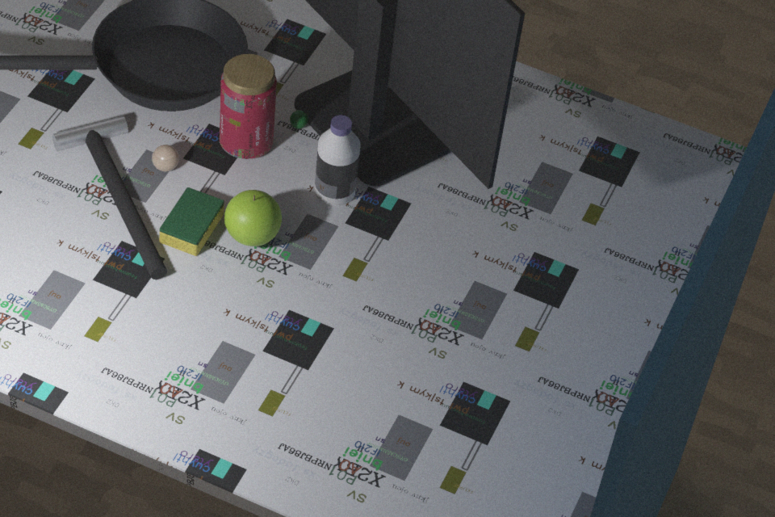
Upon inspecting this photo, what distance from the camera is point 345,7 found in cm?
291.5

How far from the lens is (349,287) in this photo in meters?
2.789

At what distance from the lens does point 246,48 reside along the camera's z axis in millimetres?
3026

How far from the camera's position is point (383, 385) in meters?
2.681

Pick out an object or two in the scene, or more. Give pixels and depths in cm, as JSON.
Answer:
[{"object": "hammer", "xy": [115, 183], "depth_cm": 284.6}, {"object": "ball", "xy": [165, 157], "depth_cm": 287.5}]

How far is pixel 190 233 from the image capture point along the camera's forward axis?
2789 millimetres

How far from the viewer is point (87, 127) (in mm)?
2913

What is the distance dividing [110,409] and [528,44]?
2.044 meters

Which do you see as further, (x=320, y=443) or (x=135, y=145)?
(x=135, y=145)

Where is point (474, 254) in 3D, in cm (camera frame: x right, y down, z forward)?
(12.7, -0.5, 285.0)

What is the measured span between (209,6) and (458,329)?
0.709m

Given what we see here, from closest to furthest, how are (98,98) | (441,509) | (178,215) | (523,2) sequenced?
(441,509) → (178,215) → (98,98) → (523,2)

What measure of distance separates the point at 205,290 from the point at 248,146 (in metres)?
0.261

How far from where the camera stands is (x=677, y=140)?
3038mm

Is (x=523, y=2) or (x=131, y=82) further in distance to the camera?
(x=523, y=2)

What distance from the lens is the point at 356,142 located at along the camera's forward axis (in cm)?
282.4

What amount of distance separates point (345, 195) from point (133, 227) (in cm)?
31.7

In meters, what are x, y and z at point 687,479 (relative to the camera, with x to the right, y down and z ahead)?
(0.564, 0.416, 3.671)
